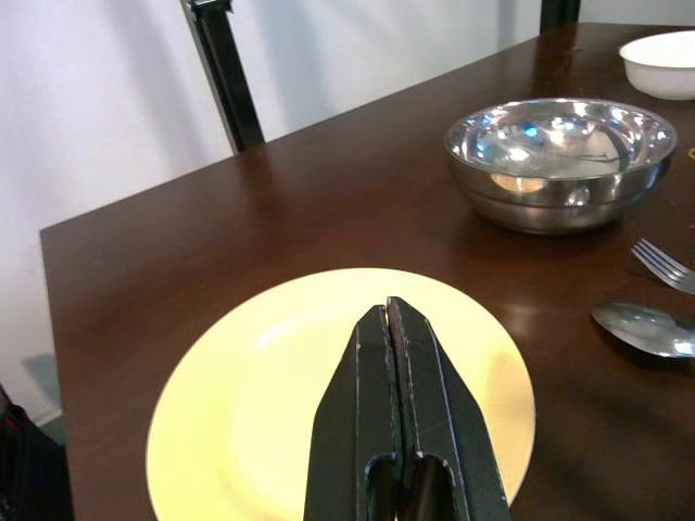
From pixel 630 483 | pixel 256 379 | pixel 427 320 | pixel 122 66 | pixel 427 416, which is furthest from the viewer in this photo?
pixel 122 66

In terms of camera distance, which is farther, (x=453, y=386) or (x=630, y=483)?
(x=630, y=483)

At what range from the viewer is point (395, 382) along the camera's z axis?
0.260 feet

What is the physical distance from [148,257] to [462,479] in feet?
1.34

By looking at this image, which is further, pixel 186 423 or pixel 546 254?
pixel 546 254

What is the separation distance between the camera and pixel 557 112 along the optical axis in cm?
38.0

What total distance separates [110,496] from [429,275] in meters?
0.24

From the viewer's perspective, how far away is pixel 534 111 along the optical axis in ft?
1.26

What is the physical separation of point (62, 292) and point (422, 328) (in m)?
0.41

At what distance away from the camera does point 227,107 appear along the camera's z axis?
0.70 meters

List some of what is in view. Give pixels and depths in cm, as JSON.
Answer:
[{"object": "fork", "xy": [662, 264], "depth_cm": 29.5}]

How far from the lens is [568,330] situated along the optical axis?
267 mm

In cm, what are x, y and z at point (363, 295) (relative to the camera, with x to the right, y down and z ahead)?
(0.8, 2.6, 30.7)

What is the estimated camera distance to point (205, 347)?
0.28m

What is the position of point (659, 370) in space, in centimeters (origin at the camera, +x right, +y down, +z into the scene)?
(16.7, 6.1, 23.5)

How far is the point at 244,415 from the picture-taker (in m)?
0.25

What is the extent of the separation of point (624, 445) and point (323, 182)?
0.36 meters

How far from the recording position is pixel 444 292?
290 millimetres
